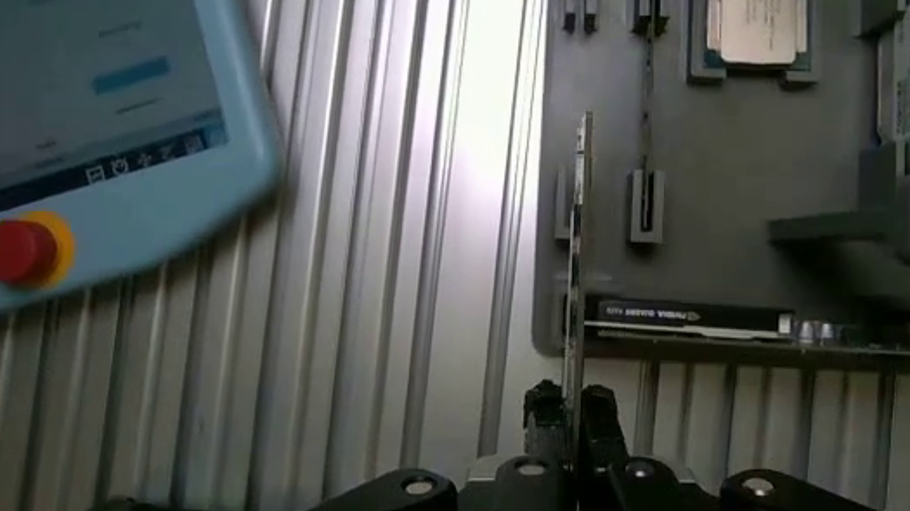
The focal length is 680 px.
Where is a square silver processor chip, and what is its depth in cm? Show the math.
Pixel: (754, 18)
Edge pixels: (708, 23), (806, 23)
Span in the image = 806 − 708 = 98 px
Actual span ≈ 4.9 cm
Depth = focal length × actual span / span in the image = 680 × 4.9 / 98 = 34.0 cm
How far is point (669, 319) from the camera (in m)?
0.271
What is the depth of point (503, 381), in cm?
34.8
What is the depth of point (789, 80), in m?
0.336
